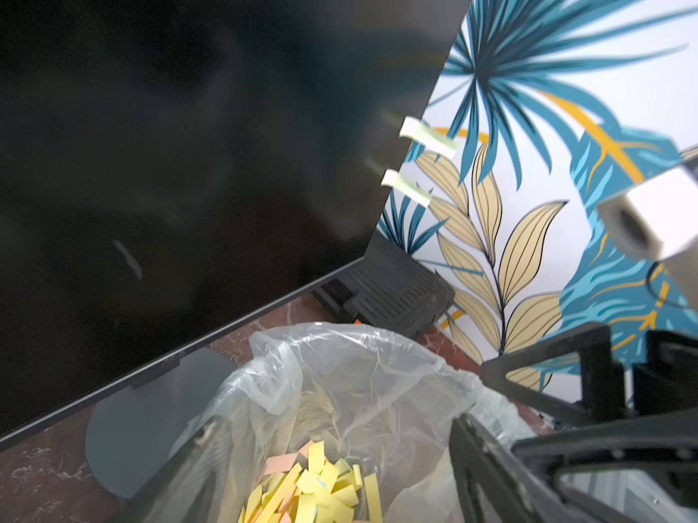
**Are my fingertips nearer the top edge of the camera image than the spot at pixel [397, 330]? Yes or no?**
no

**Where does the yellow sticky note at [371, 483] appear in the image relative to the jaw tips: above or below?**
below

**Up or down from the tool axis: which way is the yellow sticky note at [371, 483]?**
down

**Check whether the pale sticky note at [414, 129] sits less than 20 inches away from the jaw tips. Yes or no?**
yes

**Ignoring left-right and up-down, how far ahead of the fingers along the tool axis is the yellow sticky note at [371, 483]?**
12.7 centimetres

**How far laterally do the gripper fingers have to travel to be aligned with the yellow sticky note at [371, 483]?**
3.6 centimetres right

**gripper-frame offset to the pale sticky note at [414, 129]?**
8.9 centimetres right, 6.1 centimetres up and 31.5 centimetres forward

